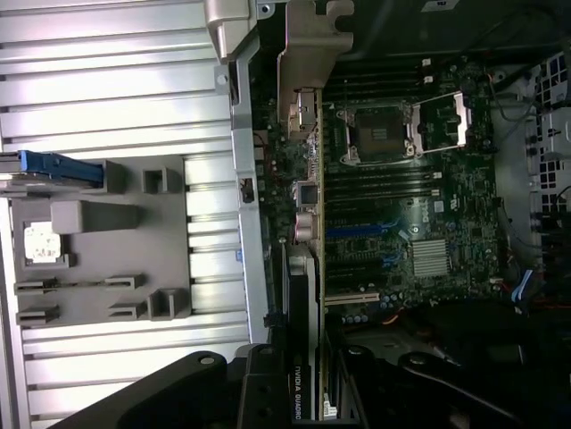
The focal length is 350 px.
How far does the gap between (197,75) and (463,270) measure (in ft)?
1.374

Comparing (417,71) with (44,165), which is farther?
(417,71)

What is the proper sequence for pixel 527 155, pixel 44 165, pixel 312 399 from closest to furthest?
1. pixel 312 399
2. pixel 44 165
3. pixel 527 155

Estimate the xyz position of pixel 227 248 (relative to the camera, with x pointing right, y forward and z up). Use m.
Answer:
(-0.074, 0.454, -0.037)

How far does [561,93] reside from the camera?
402 millimetres

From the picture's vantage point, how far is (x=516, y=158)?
45.3cm

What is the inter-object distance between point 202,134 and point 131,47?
0.470ft

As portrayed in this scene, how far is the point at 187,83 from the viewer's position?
44.8cm

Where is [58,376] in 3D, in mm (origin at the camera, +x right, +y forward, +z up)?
(-297, 456, -207)

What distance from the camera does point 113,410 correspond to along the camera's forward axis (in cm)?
7.6

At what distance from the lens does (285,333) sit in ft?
0.426

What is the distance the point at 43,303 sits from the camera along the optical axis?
445 mm

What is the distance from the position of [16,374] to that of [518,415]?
57.4cm

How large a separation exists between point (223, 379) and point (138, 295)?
15.43 inches

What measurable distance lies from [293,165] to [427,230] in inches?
7.33

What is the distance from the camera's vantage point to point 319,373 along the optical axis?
135 mm

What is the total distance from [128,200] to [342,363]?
0.411 meters

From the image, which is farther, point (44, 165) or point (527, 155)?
point (527, 155)

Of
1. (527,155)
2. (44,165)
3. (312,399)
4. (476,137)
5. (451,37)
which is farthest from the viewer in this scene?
(527,155)

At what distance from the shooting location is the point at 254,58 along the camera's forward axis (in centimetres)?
31.9

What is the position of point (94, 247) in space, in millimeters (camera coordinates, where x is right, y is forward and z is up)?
(-243, 445, -36)

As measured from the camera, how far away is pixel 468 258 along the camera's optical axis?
440 mm

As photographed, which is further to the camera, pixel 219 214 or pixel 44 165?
pixel 219 214
